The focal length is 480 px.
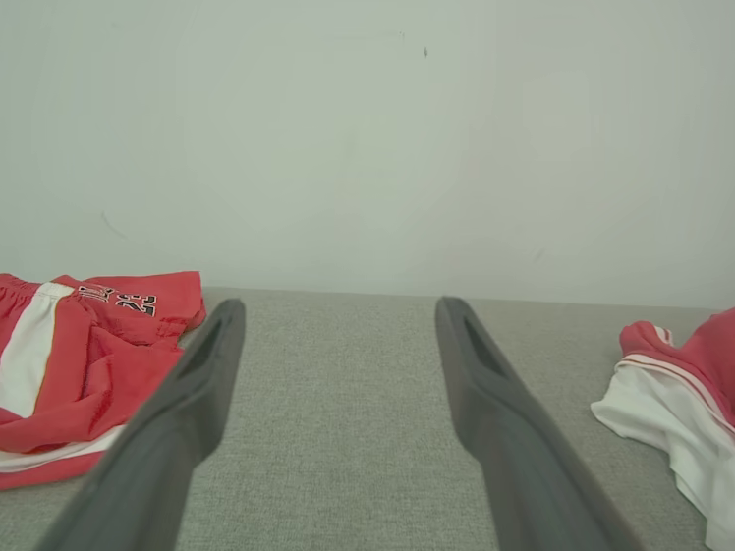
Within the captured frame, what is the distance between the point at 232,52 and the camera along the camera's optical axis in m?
0.555

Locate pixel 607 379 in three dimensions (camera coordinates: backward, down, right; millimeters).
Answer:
(-362, 79, 181)

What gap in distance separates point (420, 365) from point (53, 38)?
1.858ft

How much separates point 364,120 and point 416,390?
37.5 centimetres

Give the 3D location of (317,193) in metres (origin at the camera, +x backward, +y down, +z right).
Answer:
(-0.615, -0.105, -0.064)

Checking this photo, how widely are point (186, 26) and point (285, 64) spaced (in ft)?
0.397

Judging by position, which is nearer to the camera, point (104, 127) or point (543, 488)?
point (543, 488)

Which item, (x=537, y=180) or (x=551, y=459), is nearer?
(x=551, y=459)

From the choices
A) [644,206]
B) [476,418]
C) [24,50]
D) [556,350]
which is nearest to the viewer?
[476,418]

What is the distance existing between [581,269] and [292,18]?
49.1 centimetres

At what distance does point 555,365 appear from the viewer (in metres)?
0.374

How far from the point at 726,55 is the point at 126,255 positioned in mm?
792

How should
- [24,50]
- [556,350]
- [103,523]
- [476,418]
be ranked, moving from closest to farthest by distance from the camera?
[103,523] → [476,418] → [556,350] → [24,50]

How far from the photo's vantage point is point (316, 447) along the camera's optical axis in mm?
275

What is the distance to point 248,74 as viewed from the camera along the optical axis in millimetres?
564

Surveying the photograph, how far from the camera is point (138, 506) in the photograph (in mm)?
59

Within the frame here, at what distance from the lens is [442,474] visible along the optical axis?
0.264 m

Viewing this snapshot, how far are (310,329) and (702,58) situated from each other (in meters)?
0.568

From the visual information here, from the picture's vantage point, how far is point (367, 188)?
2.020 ft

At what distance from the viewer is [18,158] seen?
57.8 centimetres

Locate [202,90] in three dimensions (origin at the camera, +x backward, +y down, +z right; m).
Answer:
(-0.567, -0.223, -0.197)

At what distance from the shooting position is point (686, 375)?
311 mm

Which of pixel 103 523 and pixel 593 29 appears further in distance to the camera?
pixel 593 29
